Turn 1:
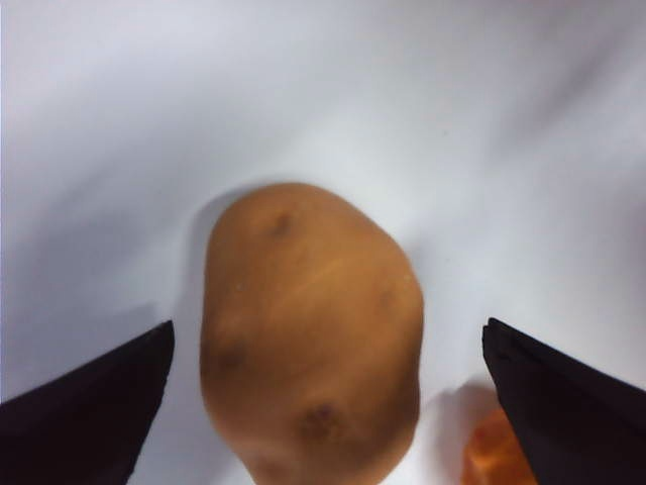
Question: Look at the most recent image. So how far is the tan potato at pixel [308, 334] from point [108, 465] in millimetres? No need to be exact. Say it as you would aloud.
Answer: fifty-one millimetres

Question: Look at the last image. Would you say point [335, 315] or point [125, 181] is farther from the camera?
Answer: point [125, 181]

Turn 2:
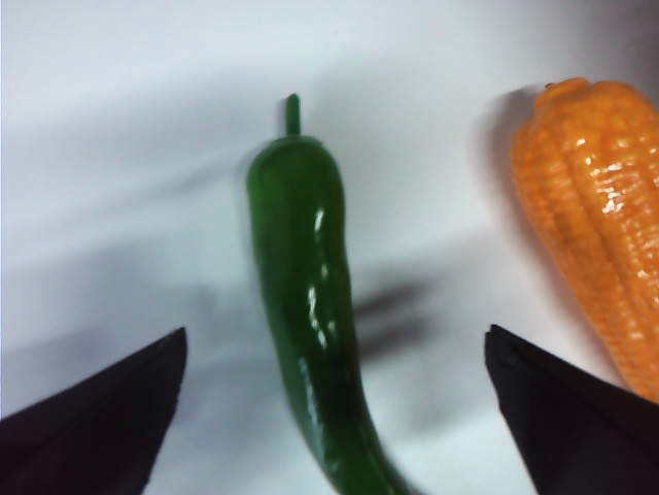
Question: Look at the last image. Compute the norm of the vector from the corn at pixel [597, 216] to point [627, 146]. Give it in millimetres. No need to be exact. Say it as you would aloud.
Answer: twenty-two millimetres

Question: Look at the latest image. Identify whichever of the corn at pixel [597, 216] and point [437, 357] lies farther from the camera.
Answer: point [437, 357]

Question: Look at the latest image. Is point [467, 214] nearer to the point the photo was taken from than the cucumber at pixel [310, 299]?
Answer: nope

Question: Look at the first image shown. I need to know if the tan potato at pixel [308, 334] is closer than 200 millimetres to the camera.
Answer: yep

